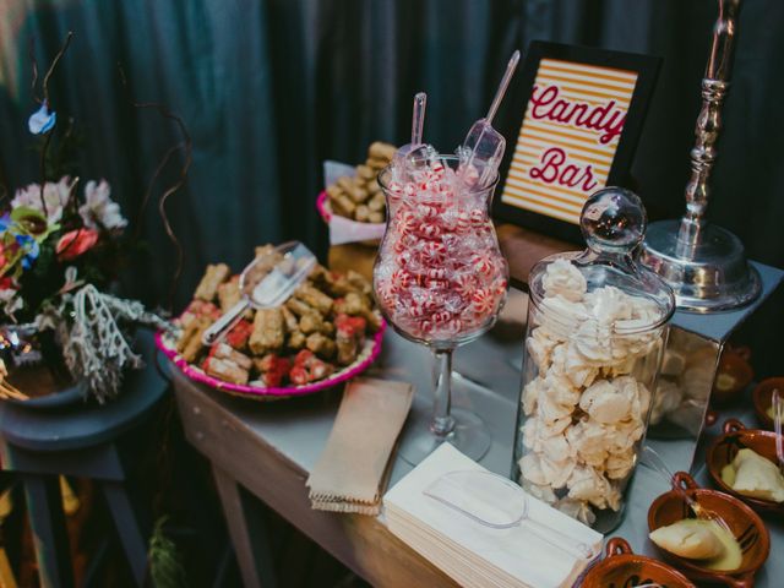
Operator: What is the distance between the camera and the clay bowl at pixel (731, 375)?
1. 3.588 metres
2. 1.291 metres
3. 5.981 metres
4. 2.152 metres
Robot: 2.
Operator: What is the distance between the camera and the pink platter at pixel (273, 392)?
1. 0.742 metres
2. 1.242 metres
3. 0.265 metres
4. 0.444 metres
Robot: 2.
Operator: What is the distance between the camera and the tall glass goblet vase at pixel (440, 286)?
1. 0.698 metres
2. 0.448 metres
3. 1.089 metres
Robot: 3.
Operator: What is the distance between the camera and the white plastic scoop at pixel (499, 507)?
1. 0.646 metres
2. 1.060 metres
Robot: 2.
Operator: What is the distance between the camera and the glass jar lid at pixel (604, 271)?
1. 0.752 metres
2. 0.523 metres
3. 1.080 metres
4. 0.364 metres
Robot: 3.
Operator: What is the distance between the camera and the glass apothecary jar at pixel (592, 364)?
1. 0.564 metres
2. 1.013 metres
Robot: 2.
